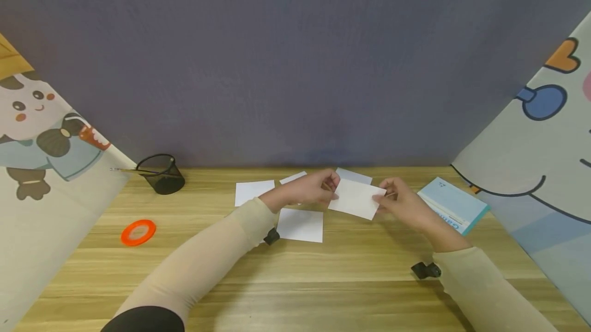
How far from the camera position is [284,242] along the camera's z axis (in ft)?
1.620

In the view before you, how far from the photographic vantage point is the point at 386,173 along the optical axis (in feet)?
2.193

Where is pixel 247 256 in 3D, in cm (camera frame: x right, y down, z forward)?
(-10.0, 21.9, 46.8)

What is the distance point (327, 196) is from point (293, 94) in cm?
25.0

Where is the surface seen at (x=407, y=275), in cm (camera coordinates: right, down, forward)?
(23.4, 24.8, 44.0)

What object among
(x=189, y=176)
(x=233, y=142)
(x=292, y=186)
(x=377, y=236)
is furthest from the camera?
(x=189, y=176)

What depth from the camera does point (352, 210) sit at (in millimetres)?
496

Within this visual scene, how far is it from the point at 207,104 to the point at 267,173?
262 millimetres

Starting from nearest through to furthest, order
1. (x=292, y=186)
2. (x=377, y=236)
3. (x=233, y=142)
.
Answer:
(x=292, y=186) < (x=377, y=236) < (x=233, y=142)

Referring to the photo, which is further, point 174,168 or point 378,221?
point 174,168

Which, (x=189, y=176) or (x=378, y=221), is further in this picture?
(x=189, y=176)

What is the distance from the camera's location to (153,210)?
21.98 inches

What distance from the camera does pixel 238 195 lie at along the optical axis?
592 mm

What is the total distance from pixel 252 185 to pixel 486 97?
62.1cm

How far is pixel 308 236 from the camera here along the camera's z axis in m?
0.501

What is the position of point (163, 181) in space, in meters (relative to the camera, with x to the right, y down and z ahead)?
(-0.365, 0.049, 0.608)

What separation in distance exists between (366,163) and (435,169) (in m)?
0.226

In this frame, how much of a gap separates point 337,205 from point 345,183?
6.0 centimetres

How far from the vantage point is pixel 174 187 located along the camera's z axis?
609mm

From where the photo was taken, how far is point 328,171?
48.1cm

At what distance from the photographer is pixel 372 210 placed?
49.4 cm

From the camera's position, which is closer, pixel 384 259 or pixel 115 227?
pixel 384 259

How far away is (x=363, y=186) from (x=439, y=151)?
336mm
